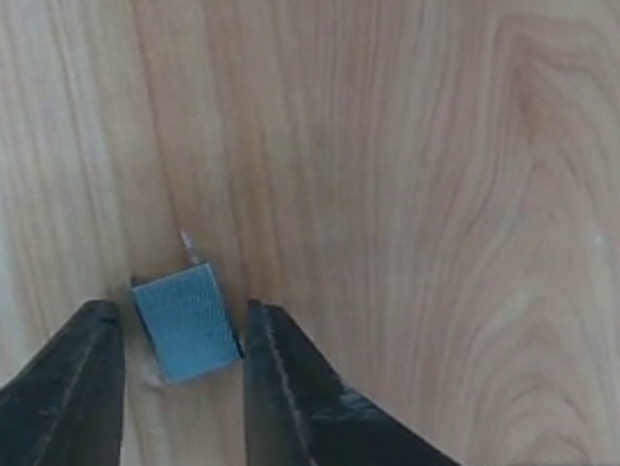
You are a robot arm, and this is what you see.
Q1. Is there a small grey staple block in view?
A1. Yep

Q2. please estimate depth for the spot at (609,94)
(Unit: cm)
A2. The camera is separated from the spot at (609,94) by 15.2 centimetres.

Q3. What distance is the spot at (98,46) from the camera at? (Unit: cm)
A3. The range from the camera to the spot at (98,46) is 13.4 centimetres.

